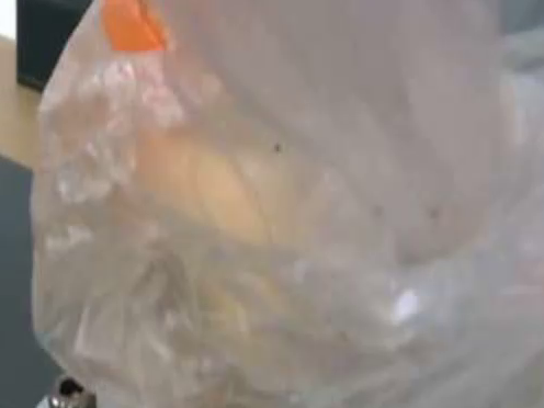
Query: From this vantage point, how far off is the spot at pixel (46, 0)?
Result: 58.2 cm
Query: From this vantage point, how far off is the spot at pixel (23, 189)?
Result: 44.4 cm
Query: From this vantage point, how far off is the spot at pixel (31, 364)?
Result: 30.3 cm
Query: From this vantage point, how far off is the spot at pixel (24, 380)?
Result: 29.3 cm
Query: From this vantage point, how far off is the spot at pixel (27, 129)?
Result: 53.4 cm
